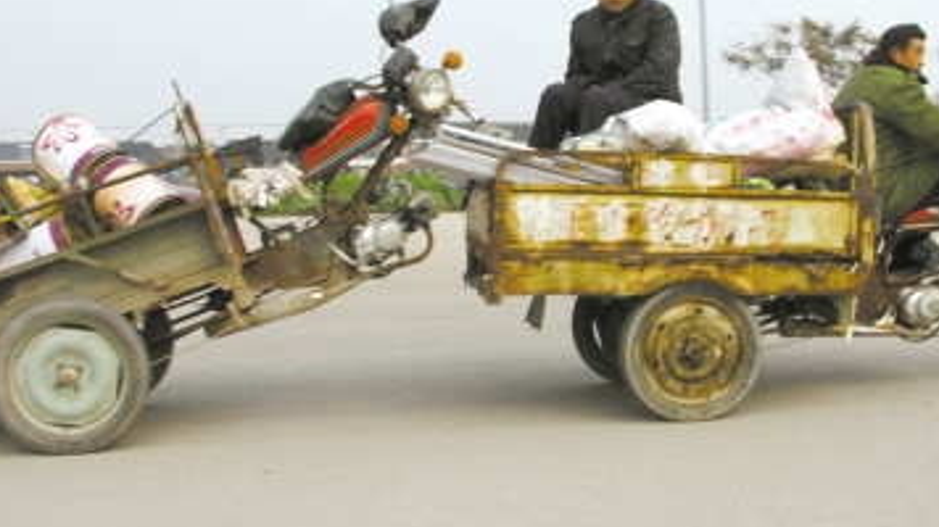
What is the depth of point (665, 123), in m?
4.918
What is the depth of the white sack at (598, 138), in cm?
504.3
